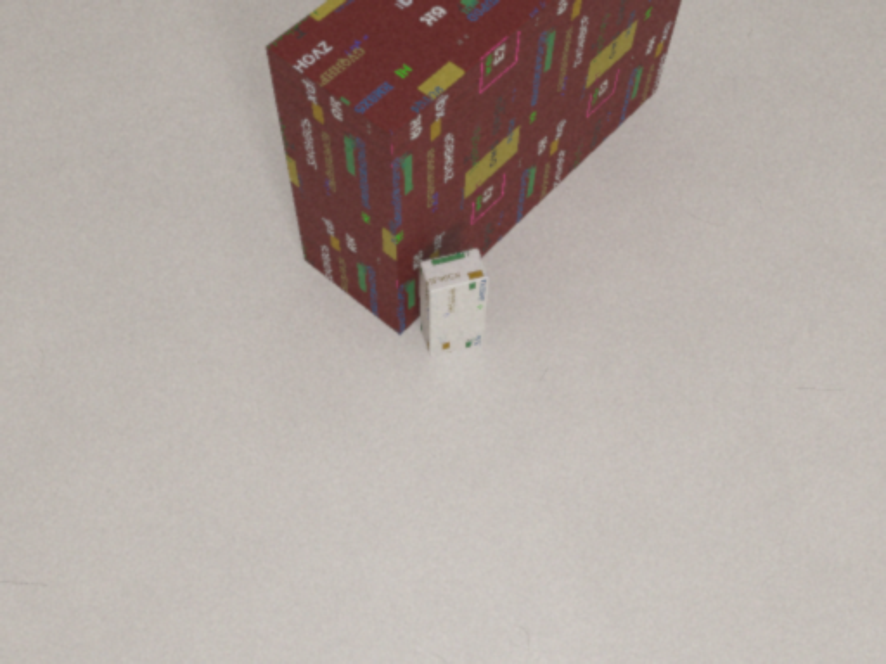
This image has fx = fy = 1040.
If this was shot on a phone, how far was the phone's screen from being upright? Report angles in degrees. 60 deg
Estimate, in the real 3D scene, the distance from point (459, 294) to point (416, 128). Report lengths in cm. 9.8 centimeters
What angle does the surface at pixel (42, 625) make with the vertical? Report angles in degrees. 90 deg
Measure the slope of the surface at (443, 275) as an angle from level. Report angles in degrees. 0 deg
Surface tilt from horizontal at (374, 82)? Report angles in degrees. 0 deg
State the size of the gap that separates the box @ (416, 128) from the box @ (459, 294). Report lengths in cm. 0.5 centimeters
